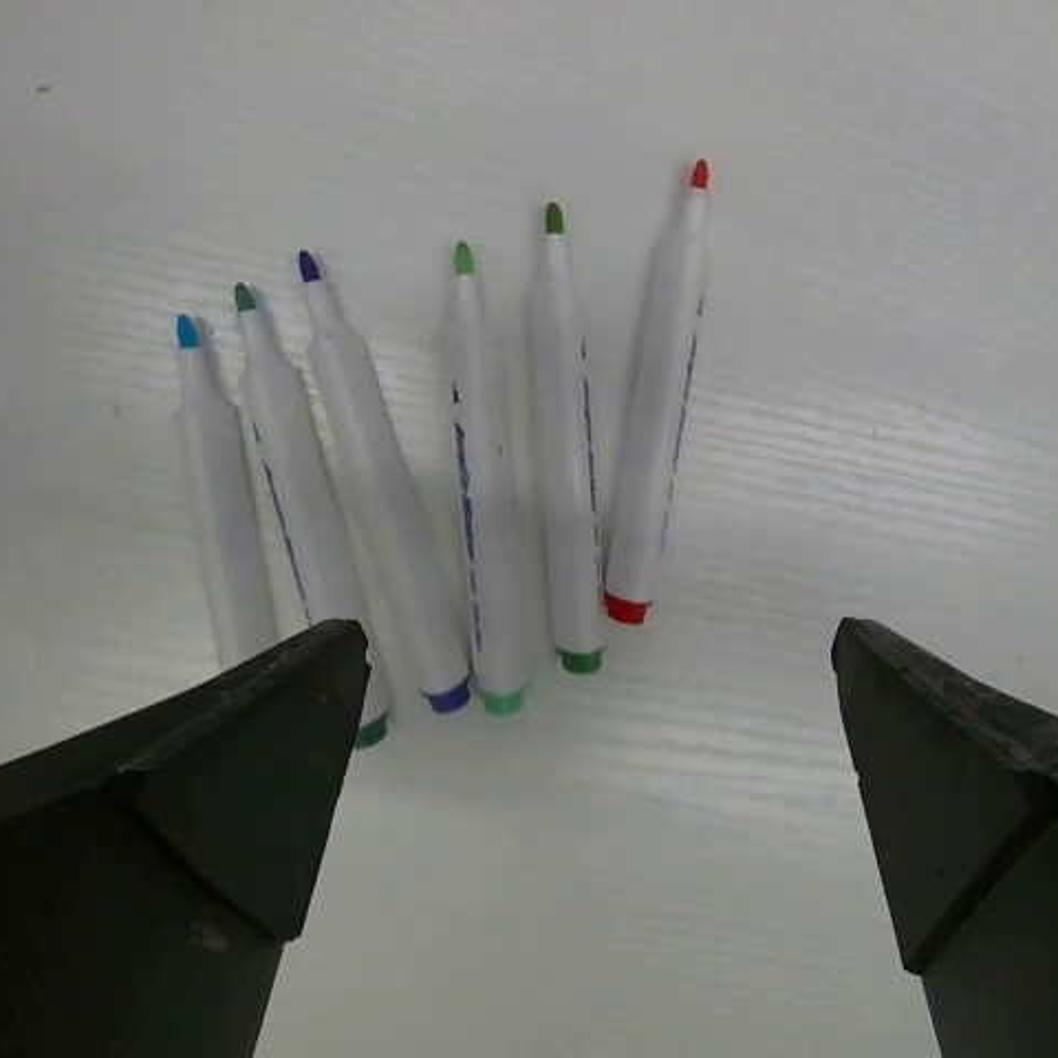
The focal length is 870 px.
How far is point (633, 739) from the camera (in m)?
0.230
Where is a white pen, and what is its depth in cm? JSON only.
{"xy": [276, 395], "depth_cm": 19.8}
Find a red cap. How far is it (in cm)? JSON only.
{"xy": [622, 611], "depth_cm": 21.9}
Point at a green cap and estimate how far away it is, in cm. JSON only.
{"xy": [578, 662], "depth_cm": 22.1}
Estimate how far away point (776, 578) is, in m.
0.228
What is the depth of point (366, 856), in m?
0.225
